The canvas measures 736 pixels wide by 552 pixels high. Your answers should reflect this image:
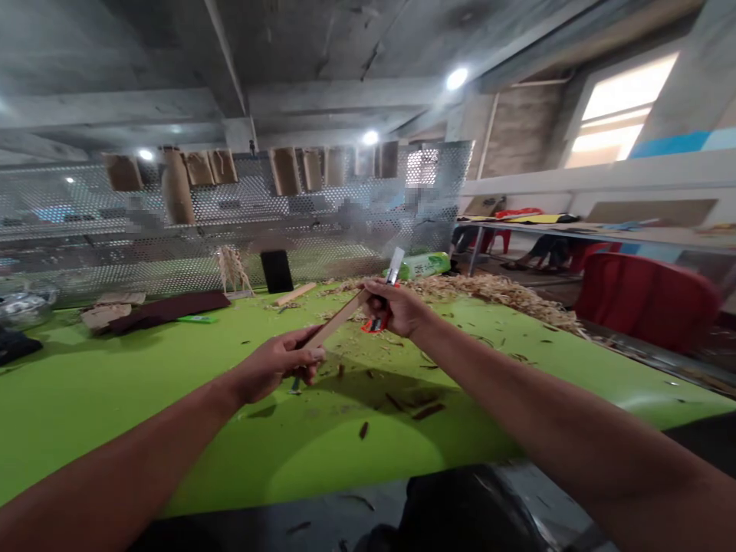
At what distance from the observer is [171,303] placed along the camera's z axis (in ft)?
1.914

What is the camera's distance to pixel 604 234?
1773 millimetres

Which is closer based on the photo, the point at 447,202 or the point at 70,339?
the point at 70,339

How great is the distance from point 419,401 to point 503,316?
0.359 m

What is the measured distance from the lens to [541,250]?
3680 millimetres

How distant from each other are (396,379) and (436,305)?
31.9 cm

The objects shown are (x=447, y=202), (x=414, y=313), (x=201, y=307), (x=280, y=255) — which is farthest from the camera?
(x=447, y=202)

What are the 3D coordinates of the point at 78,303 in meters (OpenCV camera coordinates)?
(-0.876, 0.110, 0.536)

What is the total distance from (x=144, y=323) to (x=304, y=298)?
0.421 m

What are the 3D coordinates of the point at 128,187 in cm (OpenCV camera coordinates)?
(-55.7, -28.1, 45.1)

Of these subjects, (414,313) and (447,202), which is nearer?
(414,313)

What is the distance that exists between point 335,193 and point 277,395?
25.359ft

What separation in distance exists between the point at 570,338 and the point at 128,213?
976.9 centimetres

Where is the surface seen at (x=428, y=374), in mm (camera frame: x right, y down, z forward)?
(86, 197, 402)

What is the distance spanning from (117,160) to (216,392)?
2.199 ft

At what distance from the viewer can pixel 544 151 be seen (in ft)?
19.450

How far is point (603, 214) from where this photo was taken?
2.184 meters

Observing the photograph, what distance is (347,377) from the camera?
38.0cm

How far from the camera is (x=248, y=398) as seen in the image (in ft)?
0.833

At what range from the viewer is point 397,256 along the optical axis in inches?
15.45

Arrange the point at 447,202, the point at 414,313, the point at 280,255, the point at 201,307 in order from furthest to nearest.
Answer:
the point at 447,202, the point at 280,255, the point at 201,307, the point at 414,313

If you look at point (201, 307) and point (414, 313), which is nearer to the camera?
point (414, 313)

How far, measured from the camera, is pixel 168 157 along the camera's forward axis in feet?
1.535
